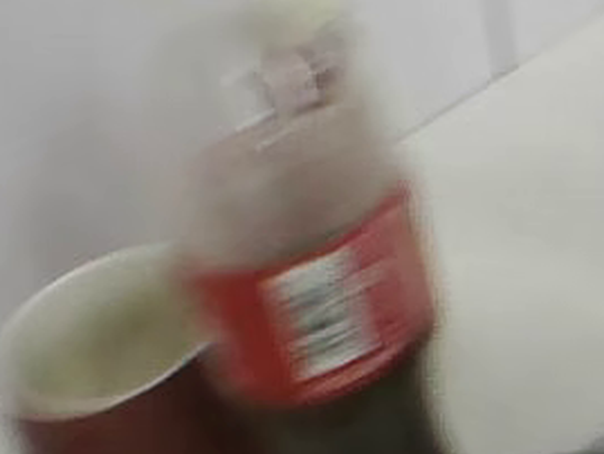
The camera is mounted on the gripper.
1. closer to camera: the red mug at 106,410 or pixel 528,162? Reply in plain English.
Between the red mug at 106,410 and pixel 528,162, the one closer to the camera is the red mug at 106,410.
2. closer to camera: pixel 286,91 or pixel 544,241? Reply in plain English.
Between pixel 286,91 and pixel 544,241, the one closer to the camera is pixel 286,91.
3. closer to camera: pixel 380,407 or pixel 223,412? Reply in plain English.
Between pixel 380,407 and pixel 223,412, the one closer to the camera is pixel 380,407.
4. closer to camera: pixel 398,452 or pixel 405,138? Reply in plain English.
Between pixel 398,452 and pixel 405,138, the one closer to the camera is pixel 398,452.
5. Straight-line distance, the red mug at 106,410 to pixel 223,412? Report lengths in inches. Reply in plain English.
The distance separating the red mug at 106,410 and pixel 223,412 is roughly 1.5 inches.
